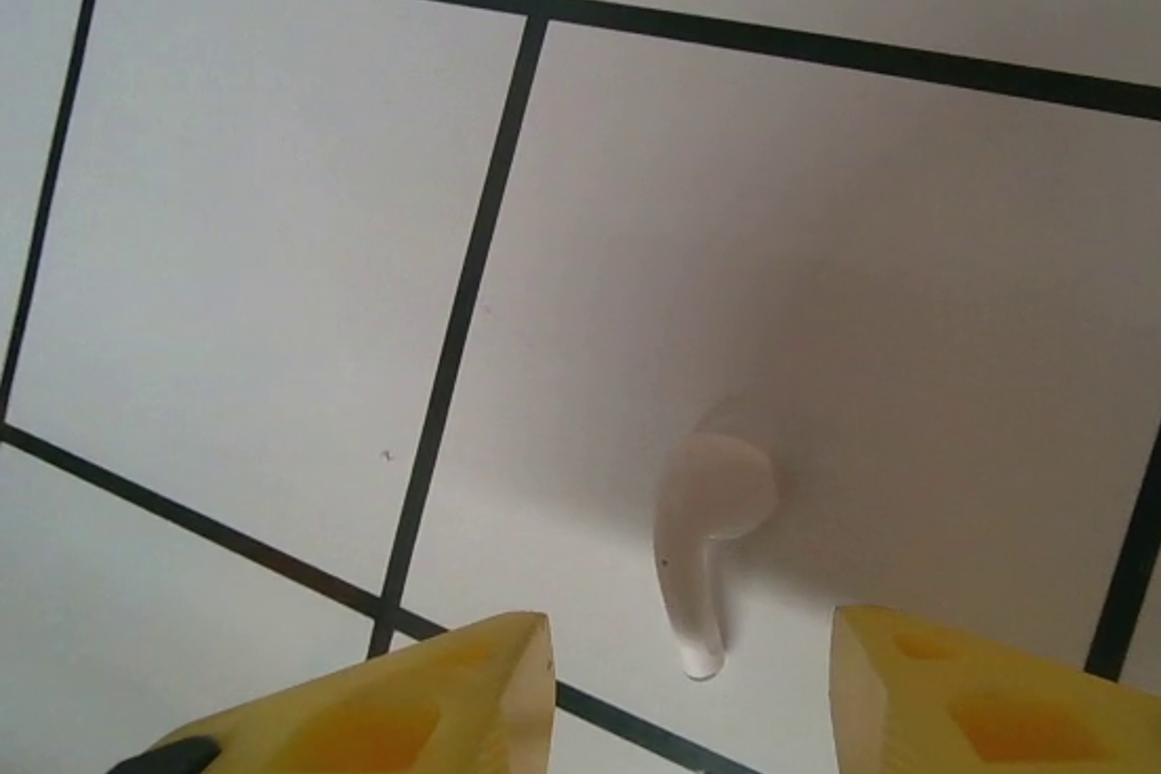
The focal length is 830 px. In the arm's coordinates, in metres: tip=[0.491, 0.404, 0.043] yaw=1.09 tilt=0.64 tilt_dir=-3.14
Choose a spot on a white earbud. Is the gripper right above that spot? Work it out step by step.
White earbud: pixel (718, 489)
Spot straight below the gripper: (745, 606)
Error right in the picture ≈ -0.003 m
Error up in the picture ≈ 0.016 m
Picture right, in the arm's axes = (cos(yaw), sin(yaw)) = (cos(1.09), sin(1.09)) = (0.462, 0.887)
Picture up, in the arm's axes = (-sin(yaw), cos(yaw)) = (-0.887, 0.462)
Move = error right × picture right + error up × picture up = -0.003 × (0.462, 0.887) + 0.016 × (-0.887, 0.462) = (-0.016, 0.005) m
Target = tip + move = (0.491, 0.404) + (-0.016, 0.005) = (0.475, 0.409) m
Length of the move = √((-0.016)² + 0.005²) = 0.017 m
Lined up (within 0.02 m)? 0.017 < 0.02, so yes
